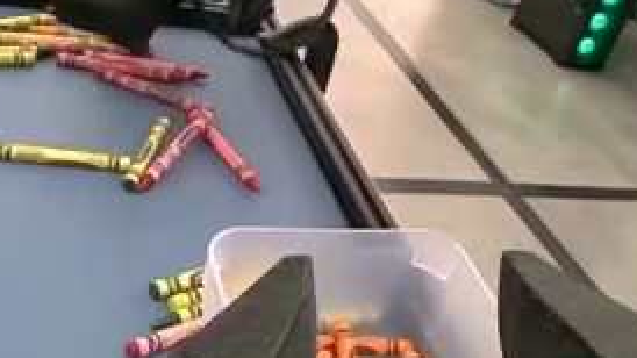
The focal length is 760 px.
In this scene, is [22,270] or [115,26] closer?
[22,270]

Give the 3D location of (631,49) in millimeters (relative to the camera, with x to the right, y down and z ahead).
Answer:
(1522, -629, 3603)

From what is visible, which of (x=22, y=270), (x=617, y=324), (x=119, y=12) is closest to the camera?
(x=617, y=324)

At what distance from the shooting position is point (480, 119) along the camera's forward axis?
2643 mm

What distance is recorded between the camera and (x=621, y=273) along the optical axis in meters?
2.050

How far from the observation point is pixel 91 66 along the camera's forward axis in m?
0.535

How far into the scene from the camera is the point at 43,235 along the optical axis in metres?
0.390

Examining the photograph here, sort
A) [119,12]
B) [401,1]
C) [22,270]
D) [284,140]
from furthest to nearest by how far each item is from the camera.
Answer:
[401,1]
[284,140]
[119,12]
[22,270]

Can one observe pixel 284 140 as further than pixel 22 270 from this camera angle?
Yes

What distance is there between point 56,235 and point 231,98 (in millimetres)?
202

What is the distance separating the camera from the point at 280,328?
0.080 meters

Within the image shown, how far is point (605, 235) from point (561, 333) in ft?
7.450

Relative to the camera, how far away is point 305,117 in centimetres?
54.8

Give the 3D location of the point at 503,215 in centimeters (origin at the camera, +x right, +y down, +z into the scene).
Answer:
(53.0, 10.2, 214.3)

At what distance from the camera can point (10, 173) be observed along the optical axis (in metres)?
0.425

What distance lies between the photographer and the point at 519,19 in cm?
354.1

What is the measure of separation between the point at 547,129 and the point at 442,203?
0.816 meters

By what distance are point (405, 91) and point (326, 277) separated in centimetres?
234.7

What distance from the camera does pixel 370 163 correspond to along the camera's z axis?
7.190 feet

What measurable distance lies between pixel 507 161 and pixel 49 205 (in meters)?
2.155

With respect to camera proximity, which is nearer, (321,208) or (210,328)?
(210,328)

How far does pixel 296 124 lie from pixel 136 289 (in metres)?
0.216

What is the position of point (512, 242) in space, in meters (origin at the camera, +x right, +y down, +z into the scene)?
(0.530, 0.173, 2.043)
